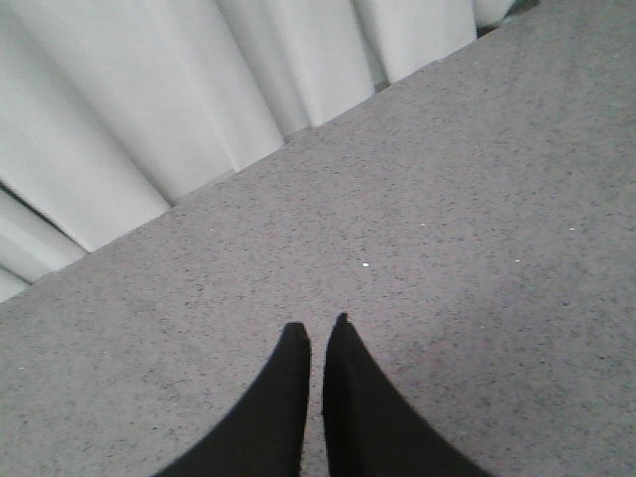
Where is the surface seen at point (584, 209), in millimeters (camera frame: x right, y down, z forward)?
(252, -9, 468)

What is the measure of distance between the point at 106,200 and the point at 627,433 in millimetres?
511

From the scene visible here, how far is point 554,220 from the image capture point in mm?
468

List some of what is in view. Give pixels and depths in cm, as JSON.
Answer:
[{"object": "pale curtain", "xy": [120, 119], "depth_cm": 50.4}]

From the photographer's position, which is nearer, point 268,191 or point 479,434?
point 479,434

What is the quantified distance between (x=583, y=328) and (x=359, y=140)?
30.2 cm

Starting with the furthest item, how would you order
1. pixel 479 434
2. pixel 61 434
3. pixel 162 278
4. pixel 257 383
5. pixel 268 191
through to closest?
pixel 268 191 → pixel 162 278 → pixel 61 434 → pixel 479 434 → pixel 257 383

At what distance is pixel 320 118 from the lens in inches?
23.54

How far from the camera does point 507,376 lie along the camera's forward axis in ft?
1.31

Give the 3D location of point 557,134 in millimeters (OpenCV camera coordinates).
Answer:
(253, -89, 523)

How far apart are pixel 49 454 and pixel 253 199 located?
311mm

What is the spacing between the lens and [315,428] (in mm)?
408

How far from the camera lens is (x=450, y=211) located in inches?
19.57

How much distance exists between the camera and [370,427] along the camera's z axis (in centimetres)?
7.3

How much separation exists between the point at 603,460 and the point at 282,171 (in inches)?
15.88

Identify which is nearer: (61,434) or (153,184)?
(61,434)

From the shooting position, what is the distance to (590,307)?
0.42m

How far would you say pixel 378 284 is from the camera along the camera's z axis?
1.538 feet
